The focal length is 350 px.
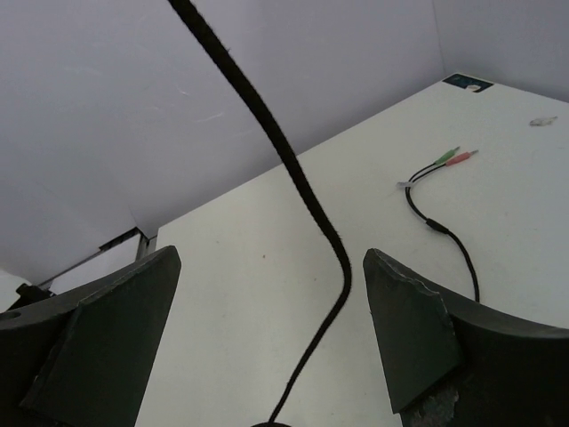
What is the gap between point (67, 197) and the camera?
693 mm

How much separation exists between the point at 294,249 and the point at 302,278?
0.203ft

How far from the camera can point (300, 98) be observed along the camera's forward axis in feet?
2.275

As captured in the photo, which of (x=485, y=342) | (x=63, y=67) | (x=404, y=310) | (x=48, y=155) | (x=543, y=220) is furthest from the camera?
(x=48, y=155)

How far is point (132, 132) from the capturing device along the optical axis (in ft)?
2.157

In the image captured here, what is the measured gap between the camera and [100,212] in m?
0.725

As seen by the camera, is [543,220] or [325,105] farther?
[325,105]

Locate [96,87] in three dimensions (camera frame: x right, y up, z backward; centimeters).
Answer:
(-33.1, 23.0, -60.6)

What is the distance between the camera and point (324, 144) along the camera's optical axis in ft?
2.314

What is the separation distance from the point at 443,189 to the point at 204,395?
39.1cm

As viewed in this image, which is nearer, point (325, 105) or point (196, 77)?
point (196, 77)

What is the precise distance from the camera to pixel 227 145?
712 mm

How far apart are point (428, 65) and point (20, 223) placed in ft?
2.940

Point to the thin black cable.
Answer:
(307, 196)

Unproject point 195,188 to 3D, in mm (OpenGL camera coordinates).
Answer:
(-192, 66, -745)

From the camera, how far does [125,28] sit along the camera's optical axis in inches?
22.50

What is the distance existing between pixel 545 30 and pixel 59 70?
74.9 centimetres

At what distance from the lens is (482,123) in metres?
0.537
